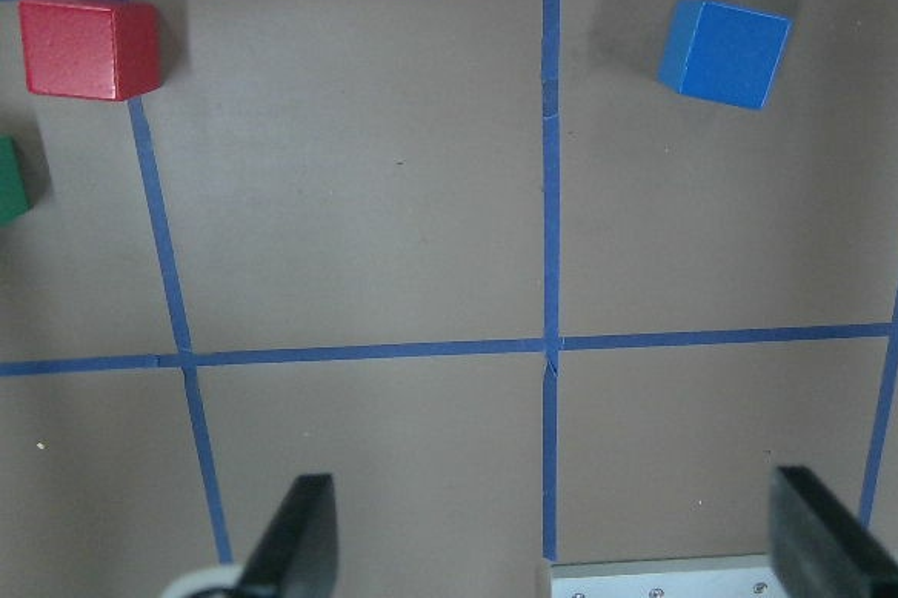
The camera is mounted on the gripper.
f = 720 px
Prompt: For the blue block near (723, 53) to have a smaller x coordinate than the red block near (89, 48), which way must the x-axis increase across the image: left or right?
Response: left

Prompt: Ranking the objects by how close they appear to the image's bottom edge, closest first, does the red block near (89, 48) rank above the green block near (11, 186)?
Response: no

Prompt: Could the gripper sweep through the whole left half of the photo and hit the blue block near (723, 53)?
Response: no

